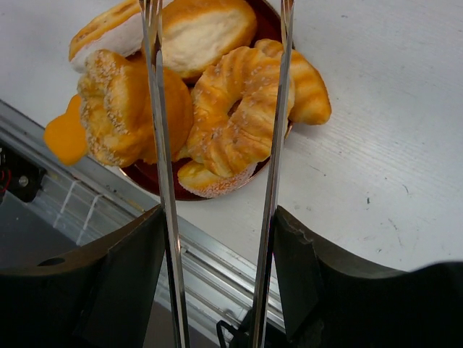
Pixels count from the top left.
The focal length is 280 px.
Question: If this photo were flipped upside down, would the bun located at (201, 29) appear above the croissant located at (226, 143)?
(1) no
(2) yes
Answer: (1)

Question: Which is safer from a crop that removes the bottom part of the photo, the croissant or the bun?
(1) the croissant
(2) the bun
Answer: (2)

